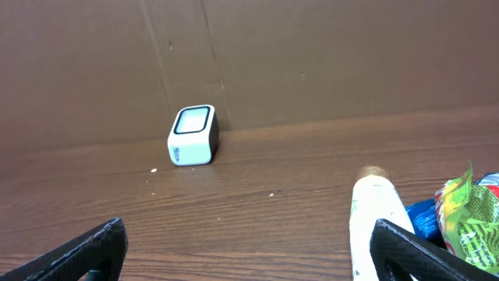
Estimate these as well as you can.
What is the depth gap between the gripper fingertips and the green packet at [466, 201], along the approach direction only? approximately 111 mm
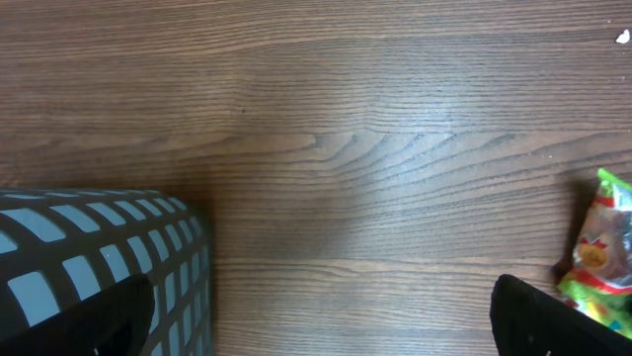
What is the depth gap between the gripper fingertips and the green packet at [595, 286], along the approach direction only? approximately 143 mm
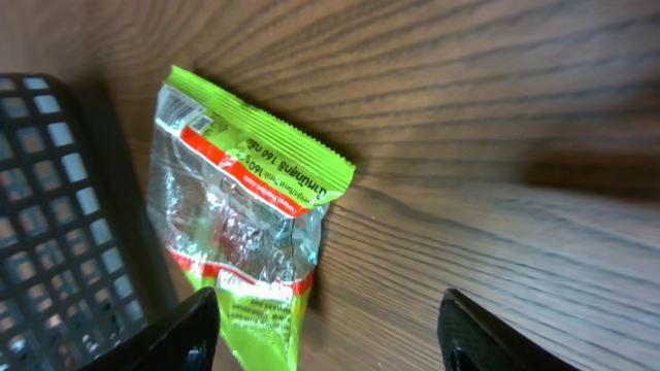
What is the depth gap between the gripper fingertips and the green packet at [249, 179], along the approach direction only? approximately 78 mm
